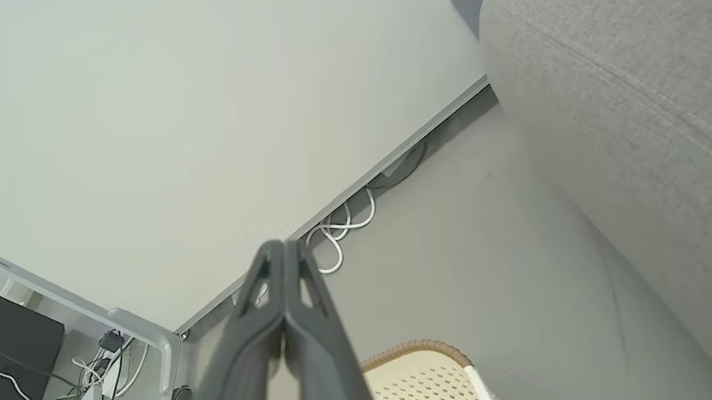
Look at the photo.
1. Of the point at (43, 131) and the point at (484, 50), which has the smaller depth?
the point at (484, 50)
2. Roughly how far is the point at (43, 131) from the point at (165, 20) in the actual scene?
roughly 28.7 cm
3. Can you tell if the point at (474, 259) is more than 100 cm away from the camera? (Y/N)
N
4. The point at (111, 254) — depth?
roughly 81.0 cm
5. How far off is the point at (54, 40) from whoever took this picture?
roughly 57.4 cm
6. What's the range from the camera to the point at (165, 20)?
roughly 60.3 cm
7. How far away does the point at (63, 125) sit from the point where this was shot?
roughly 64.4 cm
